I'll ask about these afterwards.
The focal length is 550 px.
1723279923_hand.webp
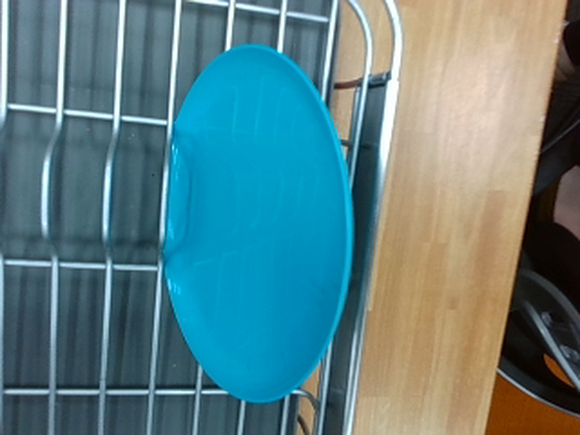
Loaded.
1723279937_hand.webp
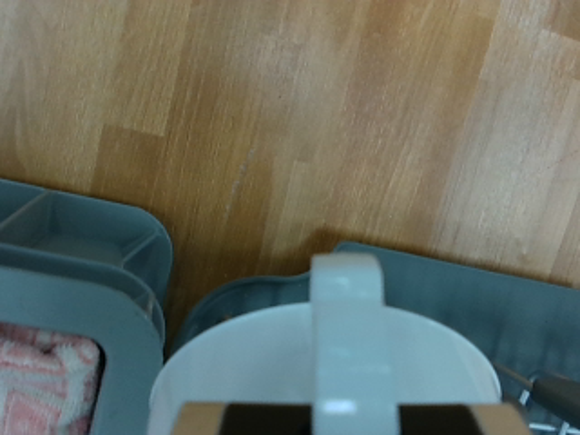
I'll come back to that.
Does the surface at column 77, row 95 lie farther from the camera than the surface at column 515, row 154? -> no
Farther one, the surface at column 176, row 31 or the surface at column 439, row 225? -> surface at column 439, row 225
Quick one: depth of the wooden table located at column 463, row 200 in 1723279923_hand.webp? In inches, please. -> 17.0
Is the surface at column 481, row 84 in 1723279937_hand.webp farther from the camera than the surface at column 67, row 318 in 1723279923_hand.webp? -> no
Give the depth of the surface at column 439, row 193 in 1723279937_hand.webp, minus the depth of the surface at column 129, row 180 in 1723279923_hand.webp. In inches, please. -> -2.2
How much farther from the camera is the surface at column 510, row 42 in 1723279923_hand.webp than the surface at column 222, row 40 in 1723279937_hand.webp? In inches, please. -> 6.0
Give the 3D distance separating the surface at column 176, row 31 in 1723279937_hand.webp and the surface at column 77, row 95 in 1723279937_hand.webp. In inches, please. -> 2.1
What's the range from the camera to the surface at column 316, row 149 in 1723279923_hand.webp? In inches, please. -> 9.5
